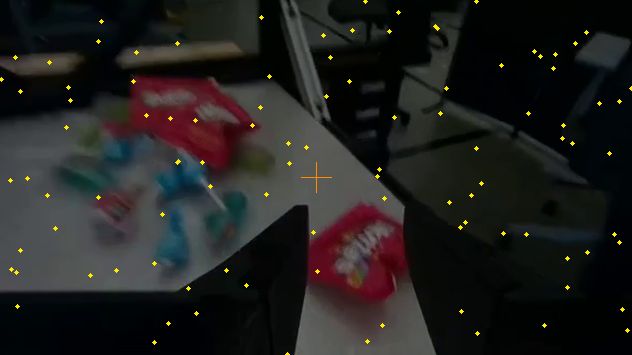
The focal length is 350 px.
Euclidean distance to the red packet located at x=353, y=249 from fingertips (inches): 4.6
